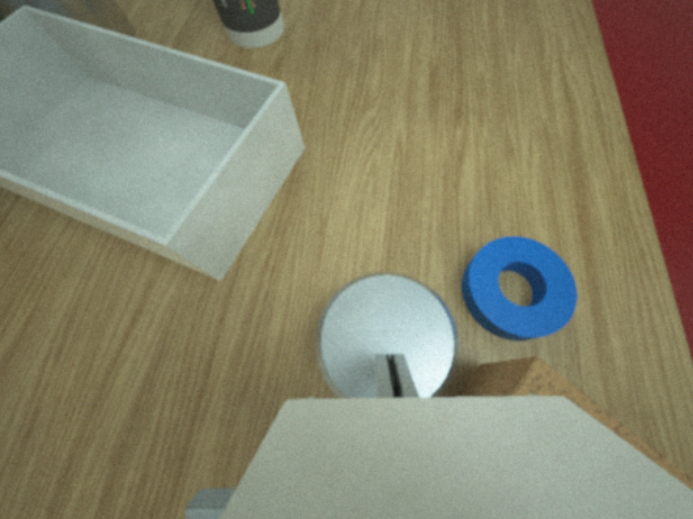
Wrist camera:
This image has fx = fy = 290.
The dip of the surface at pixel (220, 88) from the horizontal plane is 90 degrees.
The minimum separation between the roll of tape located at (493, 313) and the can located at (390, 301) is 0.9 in.
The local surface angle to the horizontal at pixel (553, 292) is 1 degree.
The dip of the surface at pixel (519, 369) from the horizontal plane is 90 degrees.
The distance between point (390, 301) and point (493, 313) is 2.8 in.
